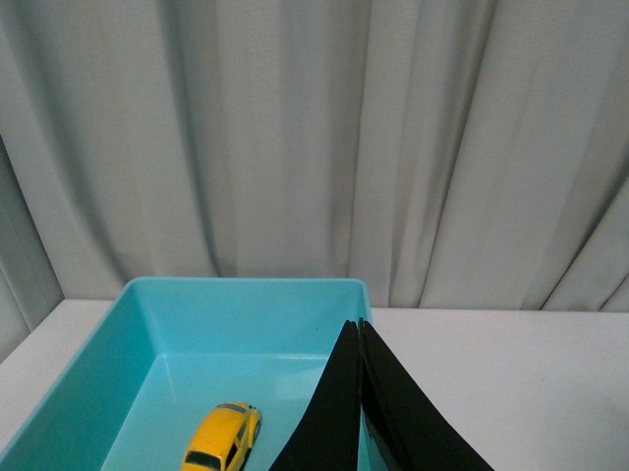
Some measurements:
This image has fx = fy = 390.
The yellow beetle toy at pixel (221, 438) lies at a distance from the point at (495, 154) of about 35.9 centimeters.
The straight-line distance between the point at (266, 374) and the point at (113, 44) is 35.2 centimeters.
When the point at (33, 271) and the yellow beetle toy at pixel (221, 438) are compared by camera distance, the farther is the point at (33, 271).
Ranking the point at (113, 44) and the point at (320, 317) by depth, the farther comes out as the point at (320, 317).
The depth at the point at (266, 374) is 42.2 centimeters.
From the lens, the point at (93, 287) is about 51.8 centimeters away.
The point at (495, 154) has a depth from the camera of 38.8 centimeters.
